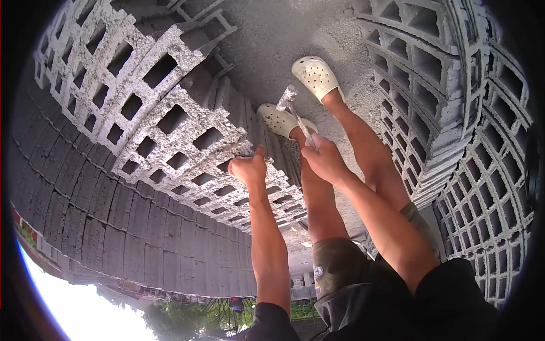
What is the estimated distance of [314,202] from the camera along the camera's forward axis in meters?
0.470

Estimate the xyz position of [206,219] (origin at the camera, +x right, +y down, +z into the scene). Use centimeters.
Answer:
(-40.5, 30.9, 94.7)

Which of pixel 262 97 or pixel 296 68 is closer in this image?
pixel 296 68

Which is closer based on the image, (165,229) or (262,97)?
(262,97)

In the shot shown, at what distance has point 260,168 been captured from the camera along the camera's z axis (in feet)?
1.296

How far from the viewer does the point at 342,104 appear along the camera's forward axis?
53.4 cm

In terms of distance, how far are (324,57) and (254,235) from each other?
1.920 ft

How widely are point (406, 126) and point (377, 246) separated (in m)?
0.452

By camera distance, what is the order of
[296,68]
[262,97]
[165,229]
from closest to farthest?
[296,68]
[262,97]
[165,229]

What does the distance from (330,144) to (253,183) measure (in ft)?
0.609

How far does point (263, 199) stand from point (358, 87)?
57.2 centimetres

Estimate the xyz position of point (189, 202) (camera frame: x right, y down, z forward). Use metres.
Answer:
(-0.319, 0.134, 0.592)

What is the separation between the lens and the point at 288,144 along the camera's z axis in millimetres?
764

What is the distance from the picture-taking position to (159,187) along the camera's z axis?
19.50 inches

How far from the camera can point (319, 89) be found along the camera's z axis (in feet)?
1.711

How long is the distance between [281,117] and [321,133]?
0.782 feet

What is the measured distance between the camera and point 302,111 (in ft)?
2.181

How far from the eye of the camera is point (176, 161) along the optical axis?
449 mm

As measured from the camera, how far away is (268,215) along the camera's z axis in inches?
14.71

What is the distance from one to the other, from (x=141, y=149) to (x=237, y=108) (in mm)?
281

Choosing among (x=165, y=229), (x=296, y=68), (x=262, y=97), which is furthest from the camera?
(x=165, y=229)

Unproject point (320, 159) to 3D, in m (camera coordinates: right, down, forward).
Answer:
(0.087, -0.015, 0.322)
